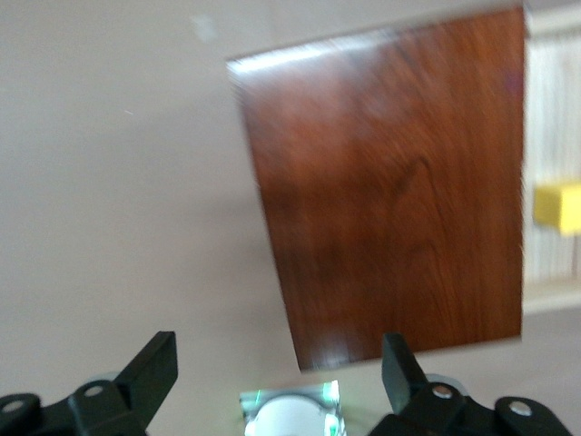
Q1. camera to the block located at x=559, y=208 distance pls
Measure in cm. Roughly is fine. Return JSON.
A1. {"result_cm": 42}

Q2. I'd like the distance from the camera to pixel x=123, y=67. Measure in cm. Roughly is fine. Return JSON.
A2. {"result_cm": 50}

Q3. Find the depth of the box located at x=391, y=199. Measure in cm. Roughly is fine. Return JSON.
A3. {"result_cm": 34}

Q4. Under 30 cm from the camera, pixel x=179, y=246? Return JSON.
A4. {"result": false}

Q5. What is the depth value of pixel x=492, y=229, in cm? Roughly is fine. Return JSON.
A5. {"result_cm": 35}

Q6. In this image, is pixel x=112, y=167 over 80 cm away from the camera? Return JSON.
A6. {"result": false}

